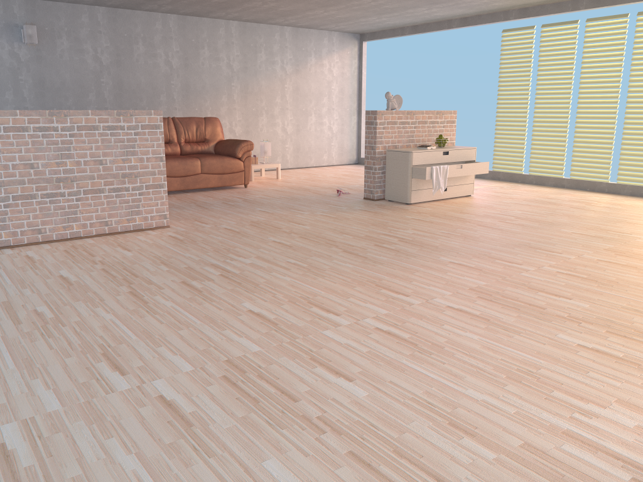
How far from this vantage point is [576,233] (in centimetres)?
491

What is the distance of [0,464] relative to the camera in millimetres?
1709

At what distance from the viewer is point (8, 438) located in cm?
184

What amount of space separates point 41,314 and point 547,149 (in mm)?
7050

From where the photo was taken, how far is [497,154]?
8.61m

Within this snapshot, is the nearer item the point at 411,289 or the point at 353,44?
the point at 411,289

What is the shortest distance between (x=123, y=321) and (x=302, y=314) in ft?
3.04

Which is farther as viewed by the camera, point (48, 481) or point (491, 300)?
point (491, 300)

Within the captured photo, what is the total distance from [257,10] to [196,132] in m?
2.00

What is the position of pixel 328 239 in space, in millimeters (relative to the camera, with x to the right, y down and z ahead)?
(55, -13, 4684)

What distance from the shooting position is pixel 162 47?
27.6ft

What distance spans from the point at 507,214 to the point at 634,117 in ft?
8.60

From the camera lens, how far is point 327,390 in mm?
2164

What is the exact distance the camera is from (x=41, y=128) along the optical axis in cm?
436

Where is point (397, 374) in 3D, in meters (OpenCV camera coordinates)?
(0.31, 0.55, 2.29)

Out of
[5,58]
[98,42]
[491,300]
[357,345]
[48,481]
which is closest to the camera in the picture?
[48,481]

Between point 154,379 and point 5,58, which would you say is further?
point 5,58

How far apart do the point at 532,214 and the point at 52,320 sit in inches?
184

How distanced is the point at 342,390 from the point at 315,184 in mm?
6185

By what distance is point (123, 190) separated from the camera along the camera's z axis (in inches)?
190

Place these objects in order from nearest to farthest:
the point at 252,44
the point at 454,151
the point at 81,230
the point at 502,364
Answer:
the point at 502,364, the point at 81,230, the point at 454,151, the point at 252,44

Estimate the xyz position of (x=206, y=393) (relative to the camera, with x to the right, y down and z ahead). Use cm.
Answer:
(-44, 59, 213)

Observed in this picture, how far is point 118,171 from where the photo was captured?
15.7 ft
